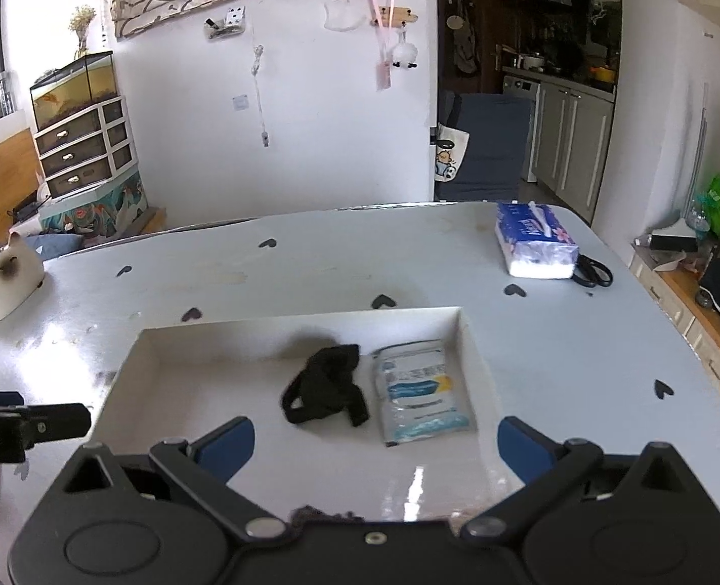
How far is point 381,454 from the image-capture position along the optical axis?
0.881 ft

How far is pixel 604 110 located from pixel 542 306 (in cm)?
187.8

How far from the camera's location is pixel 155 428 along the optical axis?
0.295 metres

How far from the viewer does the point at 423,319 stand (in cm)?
33.4

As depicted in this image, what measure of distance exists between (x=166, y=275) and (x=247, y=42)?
992 millimetres

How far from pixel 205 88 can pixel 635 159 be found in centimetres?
187.7

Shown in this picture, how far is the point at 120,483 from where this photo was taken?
6.0 cm

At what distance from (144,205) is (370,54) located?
103.4 centimetres

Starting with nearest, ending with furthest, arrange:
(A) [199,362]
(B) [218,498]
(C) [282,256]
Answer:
(B) [218,498] < (A) [199,362] < (C) [282,256]

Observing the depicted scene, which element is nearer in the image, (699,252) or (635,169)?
(699,252)

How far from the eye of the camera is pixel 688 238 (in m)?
1.192

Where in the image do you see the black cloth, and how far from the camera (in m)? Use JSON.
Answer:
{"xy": [327, 392], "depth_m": 0.283}

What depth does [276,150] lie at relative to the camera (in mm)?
1296

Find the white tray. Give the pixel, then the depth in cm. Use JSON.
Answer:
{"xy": [465, 334], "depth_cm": 31.5}

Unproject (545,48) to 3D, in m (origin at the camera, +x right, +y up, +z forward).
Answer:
(1.519, 2.128, 2.420)

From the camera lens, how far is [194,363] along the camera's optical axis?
35.8cm

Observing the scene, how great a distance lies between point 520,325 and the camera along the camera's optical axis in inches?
14.68

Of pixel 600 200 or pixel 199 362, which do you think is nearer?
pixel 199 362

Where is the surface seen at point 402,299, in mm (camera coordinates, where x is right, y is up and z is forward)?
(48, -8, 422)
